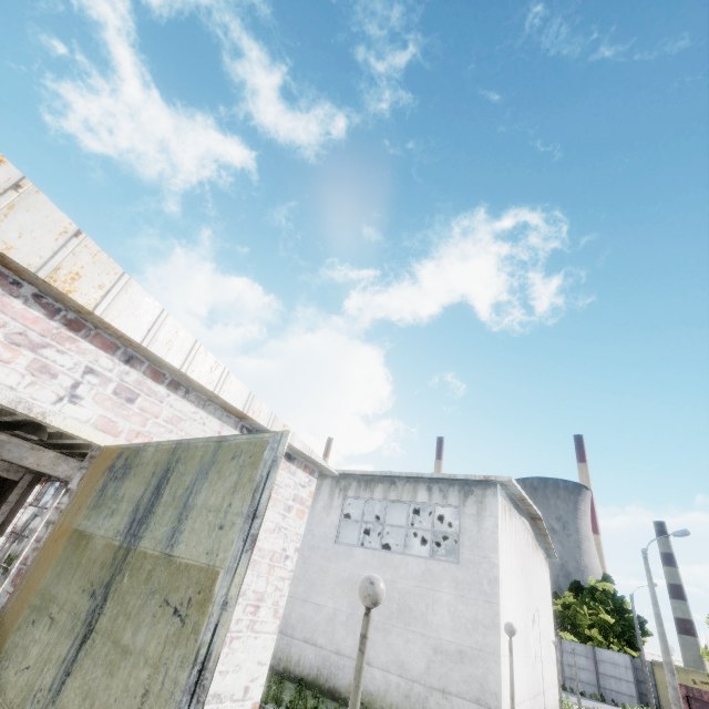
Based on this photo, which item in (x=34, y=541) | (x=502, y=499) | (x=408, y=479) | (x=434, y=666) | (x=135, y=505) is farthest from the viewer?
(x=408, y=479)

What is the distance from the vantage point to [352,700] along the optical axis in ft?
11.2

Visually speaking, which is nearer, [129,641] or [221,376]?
[129,641]

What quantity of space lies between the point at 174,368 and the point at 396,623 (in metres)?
13.6

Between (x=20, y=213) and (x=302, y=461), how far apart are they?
4857 mm

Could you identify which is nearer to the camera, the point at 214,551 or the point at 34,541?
the point at 214,551

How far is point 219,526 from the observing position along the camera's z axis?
197 centimetres

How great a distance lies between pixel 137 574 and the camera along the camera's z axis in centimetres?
214

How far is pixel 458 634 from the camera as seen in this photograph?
1195cm

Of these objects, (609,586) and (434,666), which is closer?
(434,666)

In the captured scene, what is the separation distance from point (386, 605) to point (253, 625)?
1069 centimetres

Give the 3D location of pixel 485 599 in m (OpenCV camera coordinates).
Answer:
(4.49, 8.39, 12.12)

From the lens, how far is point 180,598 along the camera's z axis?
183cm

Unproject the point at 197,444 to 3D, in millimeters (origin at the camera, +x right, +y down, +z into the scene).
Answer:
(-1145, 660, 2590)

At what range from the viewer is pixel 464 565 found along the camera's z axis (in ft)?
42.7

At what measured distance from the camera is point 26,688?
213cm

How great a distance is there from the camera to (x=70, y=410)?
3457 mm

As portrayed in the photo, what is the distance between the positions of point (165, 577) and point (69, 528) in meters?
1.71

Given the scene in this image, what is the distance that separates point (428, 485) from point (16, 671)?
14610mm

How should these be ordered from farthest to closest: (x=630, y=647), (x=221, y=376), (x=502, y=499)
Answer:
(x=630, y=647) → (x=502, y=499) → (x=221, y=376)

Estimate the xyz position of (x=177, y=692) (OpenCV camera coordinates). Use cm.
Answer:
(-76, 146, 153)

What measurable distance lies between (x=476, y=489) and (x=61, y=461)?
13468 mm

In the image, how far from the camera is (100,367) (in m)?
3.73
